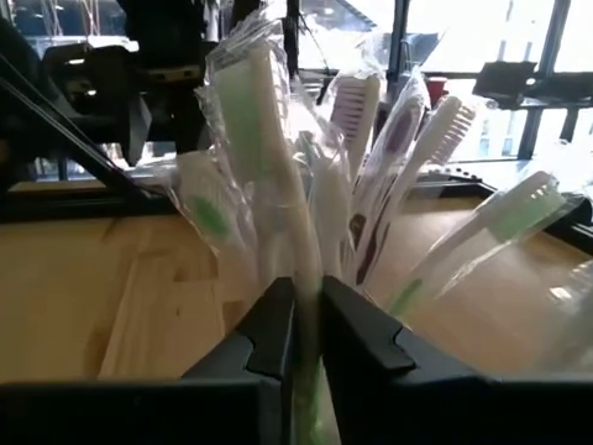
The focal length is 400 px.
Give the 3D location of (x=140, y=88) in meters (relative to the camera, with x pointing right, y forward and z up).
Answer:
(-0.118, 0.295, 0.101)

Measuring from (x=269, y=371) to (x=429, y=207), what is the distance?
0.557 metres

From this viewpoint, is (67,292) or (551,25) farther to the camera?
(551,25)

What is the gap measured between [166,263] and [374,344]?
1.192ft

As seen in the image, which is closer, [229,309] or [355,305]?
[355,305]

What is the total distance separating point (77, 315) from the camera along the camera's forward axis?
31.8cm

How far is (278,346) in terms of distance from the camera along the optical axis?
0.067 meters

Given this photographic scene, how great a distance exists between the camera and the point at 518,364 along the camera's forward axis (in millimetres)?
292

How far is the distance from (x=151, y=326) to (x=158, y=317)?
0.043ft

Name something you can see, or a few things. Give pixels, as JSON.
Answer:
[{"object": "green-handled toothbrush", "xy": [262, 161]}]

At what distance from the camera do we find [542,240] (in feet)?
1.620

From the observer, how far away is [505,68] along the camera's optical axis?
238.5 centimetres

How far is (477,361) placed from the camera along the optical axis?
0.959 feet

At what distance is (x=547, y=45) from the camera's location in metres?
3.537

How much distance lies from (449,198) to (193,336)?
45.8 cm

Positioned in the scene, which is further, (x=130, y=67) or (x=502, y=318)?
(x=502, y=318)

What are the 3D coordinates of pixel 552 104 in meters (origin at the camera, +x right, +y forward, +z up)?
(1.530, 2.473, 0.706)

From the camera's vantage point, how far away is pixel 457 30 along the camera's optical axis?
11.181ft
